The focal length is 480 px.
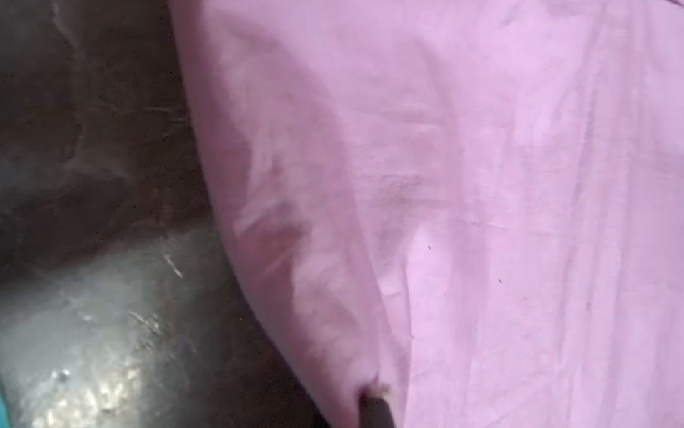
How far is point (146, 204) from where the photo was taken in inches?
4.99

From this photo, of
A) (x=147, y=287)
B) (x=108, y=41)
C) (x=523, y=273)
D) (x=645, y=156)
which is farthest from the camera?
(x=645, y=156)

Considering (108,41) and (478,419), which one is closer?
(108,41)

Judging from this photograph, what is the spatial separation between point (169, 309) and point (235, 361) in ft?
0.088

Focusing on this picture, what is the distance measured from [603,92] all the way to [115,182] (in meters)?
0.188

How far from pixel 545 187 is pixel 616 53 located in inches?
2.69

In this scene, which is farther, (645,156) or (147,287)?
(645,156)

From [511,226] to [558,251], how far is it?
36 mm

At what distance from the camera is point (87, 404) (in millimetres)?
132

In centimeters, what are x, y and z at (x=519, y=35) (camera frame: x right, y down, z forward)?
(6.2, -5.9, 16.0)

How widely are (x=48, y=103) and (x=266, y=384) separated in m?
0.099

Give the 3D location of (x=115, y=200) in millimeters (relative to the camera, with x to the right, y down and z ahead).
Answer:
(-57, -4, 123)

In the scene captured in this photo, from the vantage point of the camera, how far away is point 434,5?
13.3cm

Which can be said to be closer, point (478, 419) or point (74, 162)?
point (74, 162)

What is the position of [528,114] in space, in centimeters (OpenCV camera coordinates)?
(6.8, -3.5, 17.1)

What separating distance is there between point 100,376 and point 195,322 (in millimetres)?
26

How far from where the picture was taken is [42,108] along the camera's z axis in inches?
4.32

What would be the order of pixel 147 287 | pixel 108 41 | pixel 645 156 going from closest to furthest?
pixel 108 41, pixel 147 287, pixel 645 156

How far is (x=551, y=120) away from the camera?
179mm

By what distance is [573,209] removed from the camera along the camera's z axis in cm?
19.9

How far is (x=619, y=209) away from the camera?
0.220 metres

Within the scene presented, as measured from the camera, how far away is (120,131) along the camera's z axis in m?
0.119

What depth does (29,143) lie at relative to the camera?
110mm
